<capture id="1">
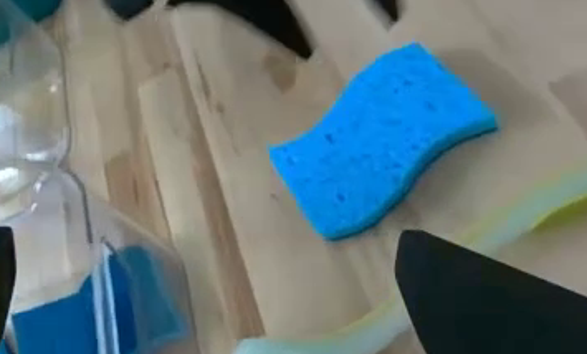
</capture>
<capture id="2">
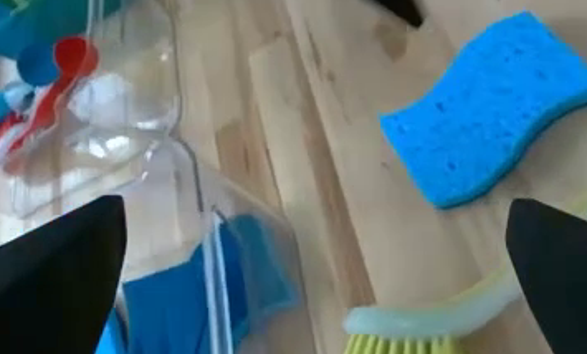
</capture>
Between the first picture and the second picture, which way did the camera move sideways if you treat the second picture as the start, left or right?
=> Right.
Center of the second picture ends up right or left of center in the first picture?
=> Left.
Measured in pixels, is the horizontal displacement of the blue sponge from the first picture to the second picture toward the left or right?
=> Right.
